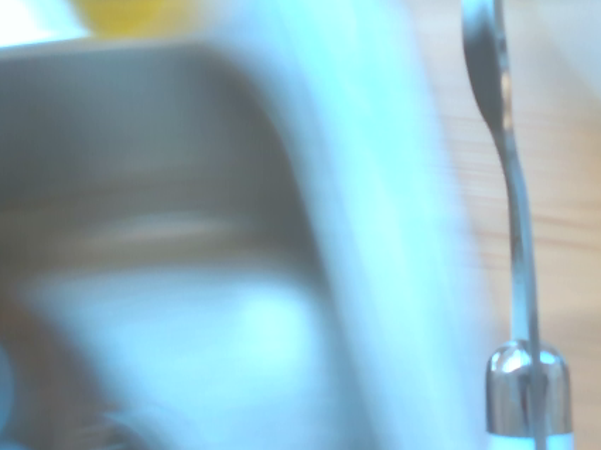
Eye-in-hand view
What is the distance between the surface at [348, 20] and the surface at [491, 334], measured point to point, in mm?
Answer:
162
How far is the surface at [509, 259] from where the picture was taken, in mm?
Answer:
370
From where this photo was taken, how far away is the surface at [386, 194], in mm?
Answer:
383
Let me know the depth of the surface at [532, 43]. Answer in mm.
Answer:
398
So how far away from us is the surface at [501, 237] in this picture, in mm?
Answer:
374
Quick one: depth of the surface at [588, 310], in mm?
Answer:
360
Depth estimate for the surface at [491, 334], please. Answer in mm.
Answer:
361
